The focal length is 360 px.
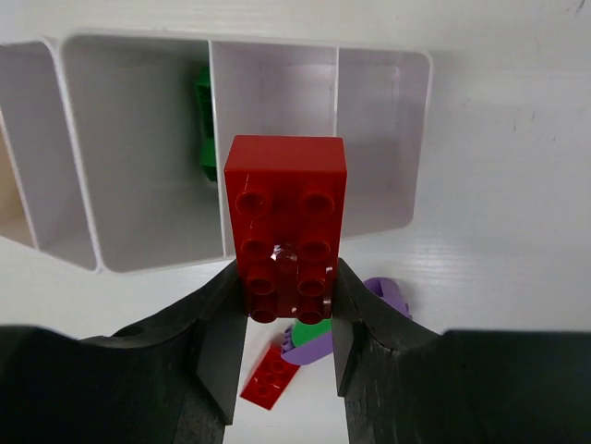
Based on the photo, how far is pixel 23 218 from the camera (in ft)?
0.700

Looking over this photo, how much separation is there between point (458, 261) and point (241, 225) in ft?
0.761

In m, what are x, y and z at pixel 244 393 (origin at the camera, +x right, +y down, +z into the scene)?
(-0.053, 0.155, 0.322)

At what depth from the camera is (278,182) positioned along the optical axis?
0.095 meters

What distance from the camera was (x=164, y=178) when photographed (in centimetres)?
20.7

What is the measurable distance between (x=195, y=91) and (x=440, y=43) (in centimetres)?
16.6

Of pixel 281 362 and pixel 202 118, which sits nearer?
pixel 202 118

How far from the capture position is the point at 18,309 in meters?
0.336

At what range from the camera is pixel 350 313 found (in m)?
0.090

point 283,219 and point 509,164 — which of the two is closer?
point 283,219

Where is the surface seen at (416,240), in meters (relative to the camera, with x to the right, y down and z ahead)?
(0.088, 0.016, 0.283)

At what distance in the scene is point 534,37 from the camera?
0.229m

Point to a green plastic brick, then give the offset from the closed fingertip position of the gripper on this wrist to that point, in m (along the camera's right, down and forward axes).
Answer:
(203, 120), offset (-0.060, -0.084, 0.090)

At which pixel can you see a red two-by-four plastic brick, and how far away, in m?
[287, 214], 0.102 m

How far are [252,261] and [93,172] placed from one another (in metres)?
0.080

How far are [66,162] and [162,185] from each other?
0.050 m

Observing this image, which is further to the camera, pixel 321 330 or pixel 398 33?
pixel 321 330

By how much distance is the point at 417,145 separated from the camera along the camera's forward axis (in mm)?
198

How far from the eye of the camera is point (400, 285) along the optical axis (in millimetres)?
298
